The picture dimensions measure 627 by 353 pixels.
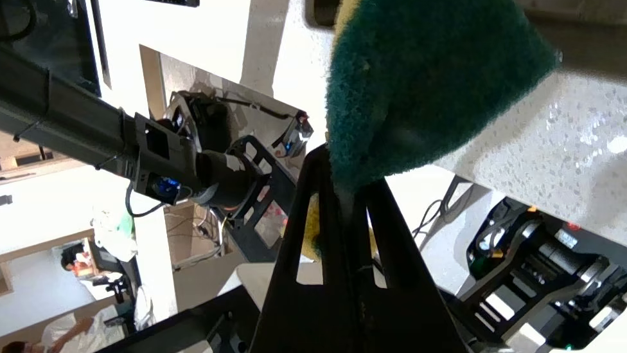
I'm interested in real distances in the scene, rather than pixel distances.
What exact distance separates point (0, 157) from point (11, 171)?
12.9cm

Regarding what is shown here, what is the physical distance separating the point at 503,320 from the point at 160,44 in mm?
928

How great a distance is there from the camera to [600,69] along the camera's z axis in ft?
0.867

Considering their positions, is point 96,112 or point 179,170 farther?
point 179,170

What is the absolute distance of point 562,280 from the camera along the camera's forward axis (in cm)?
92.9

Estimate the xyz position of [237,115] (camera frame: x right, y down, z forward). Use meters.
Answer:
(-0.444, -0.355, 2.372)

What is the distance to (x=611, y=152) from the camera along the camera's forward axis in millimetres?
260

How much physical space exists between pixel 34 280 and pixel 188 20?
14.736 ft

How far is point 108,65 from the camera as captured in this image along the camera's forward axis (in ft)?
4.120

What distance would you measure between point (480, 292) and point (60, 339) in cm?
300.0

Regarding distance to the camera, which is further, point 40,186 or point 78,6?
point 40,186

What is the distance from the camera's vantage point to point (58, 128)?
40.5 centimetres

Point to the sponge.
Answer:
(427,62)

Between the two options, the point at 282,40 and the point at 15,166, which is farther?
the point at 15,166

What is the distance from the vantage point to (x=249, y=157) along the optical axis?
2.224 ft

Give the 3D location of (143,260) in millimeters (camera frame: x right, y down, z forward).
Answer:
(-656, 322, 1561)

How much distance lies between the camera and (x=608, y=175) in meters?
0.265

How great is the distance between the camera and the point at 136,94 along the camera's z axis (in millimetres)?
1204
